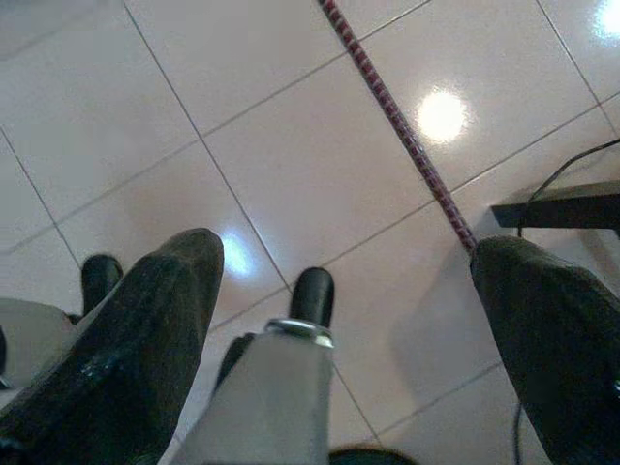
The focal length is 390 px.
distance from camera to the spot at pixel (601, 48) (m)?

0.636

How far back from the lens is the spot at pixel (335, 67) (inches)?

25.2

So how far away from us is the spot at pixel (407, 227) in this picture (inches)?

25.6

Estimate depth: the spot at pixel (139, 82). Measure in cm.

65.8

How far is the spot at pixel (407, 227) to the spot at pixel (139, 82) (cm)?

51.0

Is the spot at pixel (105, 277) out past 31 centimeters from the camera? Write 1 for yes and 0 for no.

1

